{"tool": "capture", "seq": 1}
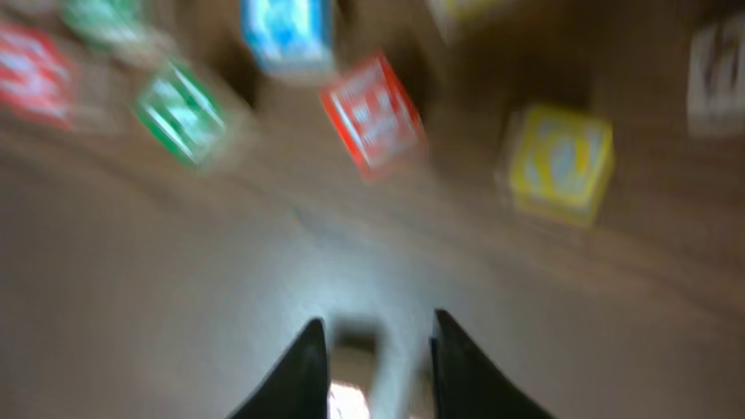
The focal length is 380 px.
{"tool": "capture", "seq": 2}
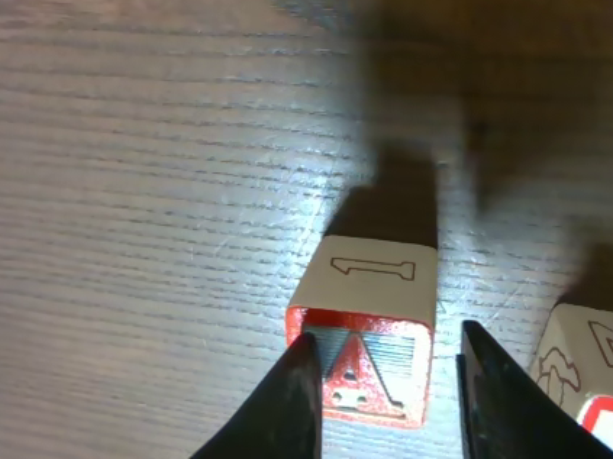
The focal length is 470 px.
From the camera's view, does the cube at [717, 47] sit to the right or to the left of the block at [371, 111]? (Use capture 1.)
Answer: right
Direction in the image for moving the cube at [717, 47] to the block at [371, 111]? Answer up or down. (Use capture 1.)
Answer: down
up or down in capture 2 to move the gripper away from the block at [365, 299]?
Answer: down
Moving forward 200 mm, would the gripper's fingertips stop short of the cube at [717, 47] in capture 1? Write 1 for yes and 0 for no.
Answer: 0
